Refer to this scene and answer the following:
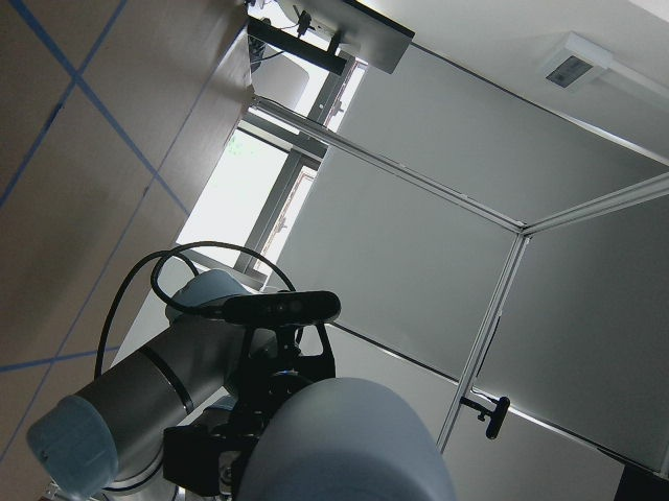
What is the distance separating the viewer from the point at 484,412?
4.357ft

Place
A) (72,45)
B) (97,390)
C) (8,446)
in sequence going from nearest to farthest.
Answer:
(97,390) → (72,45) → (8,446)

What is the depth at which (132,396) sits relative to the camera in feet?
1.377

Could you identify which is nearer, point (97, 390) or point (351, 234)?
point (97, 390)

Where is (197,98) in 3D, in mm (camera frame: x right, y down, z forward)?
(-281, -315, 992)

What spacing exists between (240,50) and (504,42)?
1.929m

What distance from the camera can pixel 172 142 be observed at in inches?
38.37

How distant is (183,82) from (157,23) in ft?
0.631

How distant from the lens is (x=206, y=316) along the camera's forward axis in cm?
39.5

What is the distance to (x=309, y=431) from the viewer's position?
225mm

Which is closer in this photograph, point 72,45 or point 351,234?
point 72,45

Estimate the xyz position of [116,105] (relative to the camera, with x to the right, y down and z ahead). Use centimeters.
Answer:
(-31.3, -21.1, 69.6)

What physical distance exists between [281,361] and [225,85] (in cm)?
89.4

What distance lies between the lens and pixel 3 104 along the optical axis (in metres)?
0.482

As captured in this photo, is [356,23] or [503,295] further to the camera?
[503,295]

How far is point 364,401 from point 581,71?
9.242 feet

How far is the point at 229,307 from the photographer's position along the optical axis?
0.369 m

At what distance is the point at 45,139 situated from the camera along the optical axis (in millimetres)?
573

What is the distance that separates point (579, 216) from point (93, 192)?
1.144 meters

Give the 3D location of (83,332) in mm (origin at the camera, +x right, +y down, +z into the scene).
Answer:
(-504, 161, 972)

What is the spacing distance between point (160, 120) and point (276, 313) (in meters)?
0.633

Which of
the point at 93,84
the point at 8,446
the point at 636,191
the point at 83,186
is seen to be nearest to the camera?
the point at 93,84

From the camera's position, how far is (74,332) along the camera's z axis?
93.1 centimetres
